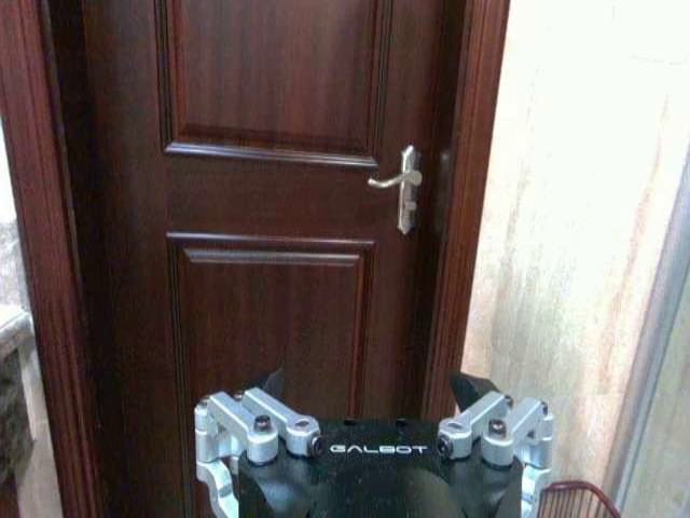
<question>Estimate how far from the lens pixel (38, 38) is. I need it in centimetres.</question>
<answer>58.1</answer>
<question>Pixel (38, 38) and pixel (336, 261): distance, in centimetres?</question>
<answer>61.6</answer>
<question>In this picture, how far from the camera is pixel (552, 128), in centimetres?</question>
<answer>75.1</answer>
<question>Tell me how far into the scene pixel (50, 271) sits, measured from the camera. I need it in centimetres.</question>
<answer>65.6</answer>
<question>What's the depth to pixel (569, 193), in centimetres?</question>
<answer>79.0</answer>
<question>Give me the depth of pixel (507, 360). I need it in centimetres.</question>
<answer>86.3</answer>
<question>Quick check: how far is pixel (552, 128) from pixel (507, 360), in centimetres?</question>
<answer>41.3</answer>
